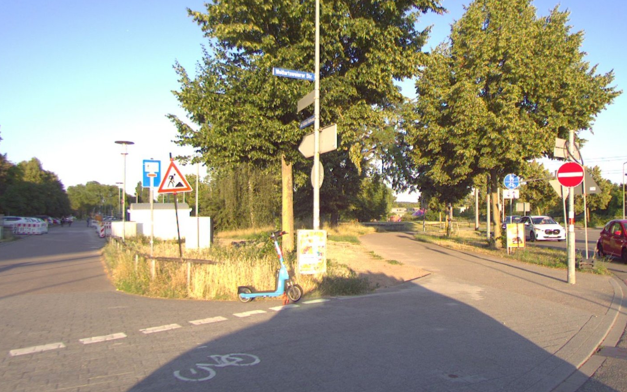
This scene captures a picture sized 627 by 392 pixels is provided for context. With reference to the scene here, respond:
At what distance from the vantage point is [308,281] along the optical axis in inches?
343

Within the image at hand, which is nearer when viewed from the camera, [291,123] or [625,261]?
[291,123]

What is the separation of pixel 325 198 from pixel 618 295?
72.2ft

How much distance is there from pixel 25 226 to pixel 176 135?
3833 centimetres

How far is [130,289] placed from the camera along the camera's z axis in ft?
31.3

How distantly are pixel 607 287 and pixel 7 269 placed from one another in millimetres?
16708

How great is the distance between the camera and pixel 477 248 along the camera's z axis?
1854cm

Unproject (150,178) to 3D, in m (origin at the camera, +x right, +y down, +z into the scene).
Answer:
(-3.76, -0.38, 10.36)

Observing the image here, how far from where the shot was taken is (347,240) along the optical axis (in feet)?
76.9

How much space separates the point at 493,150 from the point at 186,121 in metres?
12.8

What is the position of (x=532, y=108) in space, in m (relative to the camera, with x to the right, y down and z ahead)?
(9.54, -3.66, 18.81)

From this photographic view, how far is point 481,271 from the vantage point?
11.5 meters

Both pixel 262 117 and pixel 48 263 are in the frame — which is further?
pixel 48 263

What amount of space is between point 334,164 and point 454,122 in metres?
11.5

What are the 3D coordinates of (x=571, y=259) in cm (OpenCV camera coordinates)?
(814, 191, 1349)

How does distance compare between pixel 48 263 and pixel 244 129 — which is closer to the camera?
pixel 244 129

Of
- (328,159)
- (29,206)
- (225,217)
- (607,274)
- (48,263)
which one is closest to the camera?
(607,274)

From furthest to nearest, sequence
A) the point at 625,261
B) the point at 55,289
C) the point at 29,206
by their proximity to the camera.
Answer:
the point at 29,206 → the point at 625,261 → the point at 55,289

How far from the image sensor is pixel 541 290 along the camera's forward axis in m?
8.71

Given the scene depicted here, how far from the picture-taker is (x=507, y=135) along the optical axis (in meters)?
16.5

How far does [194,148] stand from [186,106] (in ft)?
5.67

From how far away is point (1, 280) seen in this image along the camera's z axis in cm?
1135

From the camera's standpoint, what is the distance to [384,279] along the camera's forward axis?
34.3 feet
